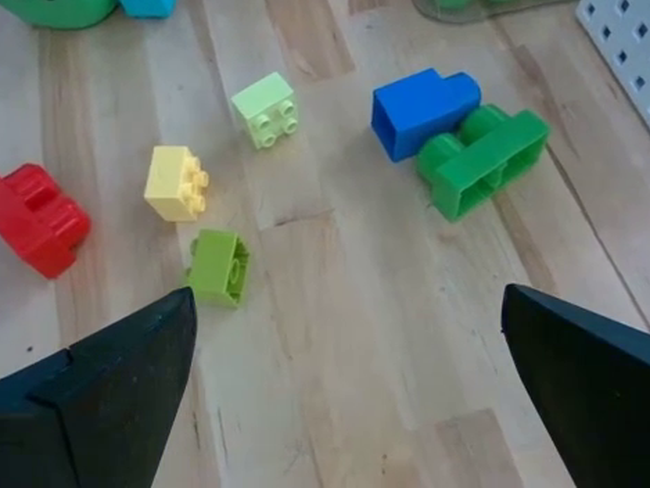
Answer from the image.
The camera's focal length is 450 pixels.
### Looking at the wrist camera feed, what's the up/down separation between the green brick at <476, 161> and the gripper's pointing line?
up 11 mm

### What horizontal-and-vertical displacement aligns the gripper with the blue brick at <423, 104>?
right 46 mm, then up 36 mm

### Should the end effector go left or right so it's aligned with the yellow brick at <176, 185>?
left

### Along the gripper's forward direction, how far do the fingertips have left to the blue brick at <423, 104>?
160 mm

### how far forward must the claw go to be level with the green brick at <476, 161>
132 mm

### Left or right of the claw is the green brick at <476, 161>?
right

